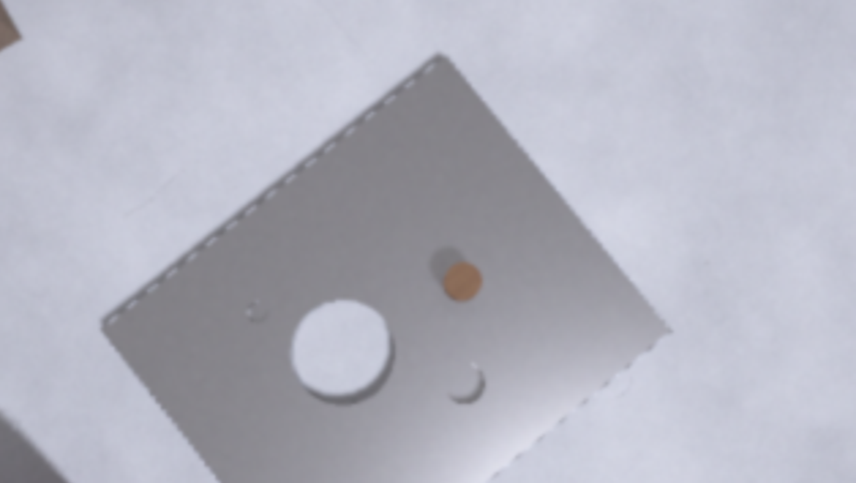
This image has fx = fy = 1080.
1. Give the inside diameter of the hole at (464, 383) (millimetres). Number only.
12
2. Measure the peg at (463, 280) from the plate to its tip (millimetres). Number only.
16
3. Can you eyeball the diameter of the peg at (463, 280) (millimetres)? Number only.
11
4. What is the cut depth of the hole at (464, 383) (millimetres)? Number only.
5
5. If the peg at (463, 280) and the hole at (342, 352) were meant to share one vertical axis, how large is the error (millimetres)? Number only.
41
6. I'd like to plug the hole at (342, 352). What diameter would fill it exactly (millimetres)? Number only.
32
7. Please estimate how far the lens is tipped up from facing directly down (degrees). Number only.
5
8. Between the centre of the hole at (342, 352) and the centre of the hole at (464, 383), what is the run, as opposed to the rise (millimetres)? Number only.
38
